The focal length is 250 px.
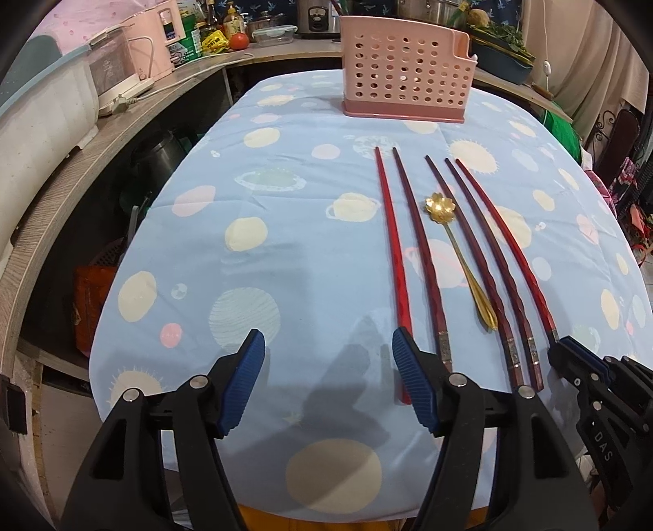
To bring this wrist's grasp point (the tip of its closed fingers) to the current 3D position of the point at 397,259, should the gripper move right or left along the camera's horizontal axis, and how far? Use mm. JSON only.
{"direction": "right", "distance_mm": 49}

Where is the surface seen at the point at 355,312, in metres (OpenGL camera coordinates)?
(0.018, -0.029, -0.153)

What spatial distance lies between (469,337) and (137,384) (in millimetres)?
230

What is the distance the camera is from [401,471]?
98 mm

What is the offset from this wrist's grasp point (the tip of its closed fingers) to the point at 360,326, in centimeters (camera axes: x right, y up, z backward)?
(2.0, -0.3, -1.7)

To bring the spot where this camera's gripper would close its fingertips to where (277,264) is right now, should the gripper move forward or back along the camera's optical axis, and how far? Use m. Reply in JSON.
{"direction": "forward", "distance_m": 0.043}

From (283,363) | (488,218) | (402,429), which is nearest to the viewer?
(402,429)

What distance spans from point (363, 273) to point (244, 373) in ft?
0.34

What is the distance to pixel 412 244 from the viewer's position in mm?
179

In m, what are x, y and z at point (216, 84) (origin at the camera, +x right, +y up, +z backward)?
(-0.305, 0.497, -0.510)

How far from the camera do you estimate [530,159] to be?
0.811ft

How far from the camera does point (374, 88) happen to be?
10.35 inches

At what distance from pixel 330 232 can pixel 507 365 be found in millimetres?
160

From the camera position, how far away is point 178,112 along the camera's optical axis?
0.49 m

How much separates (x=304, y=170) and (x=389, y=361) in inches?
7.26

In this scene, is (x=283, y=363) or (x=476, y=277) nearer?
(x=283, y=363)

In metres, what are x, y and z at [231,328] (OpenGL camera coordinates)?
(-0.062, -0.041, -0.150)

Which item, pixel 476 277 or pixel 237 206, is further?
pixel 237 206

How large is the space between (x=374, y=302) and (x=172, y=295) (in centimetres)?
14.7

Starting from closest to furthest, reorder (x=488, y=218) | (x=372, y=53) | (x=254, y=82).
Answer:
(x=488, y=218)
(x=372, y=53)
(x=254, y=82)

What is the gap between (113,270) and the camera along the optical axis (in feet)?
1.10

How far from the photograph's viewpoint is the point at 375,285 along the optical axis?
0.532 ft

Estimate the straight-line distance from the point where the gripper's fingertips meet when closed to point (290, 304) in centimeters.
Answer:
3.7

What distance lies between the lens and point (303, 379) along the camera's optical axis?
0.433 feet

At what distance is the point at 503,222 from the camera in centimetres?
18.5

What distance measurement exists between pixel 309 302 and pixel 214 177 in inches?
6.97

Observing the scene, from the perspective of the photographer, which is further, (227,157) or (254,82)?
(254,82)
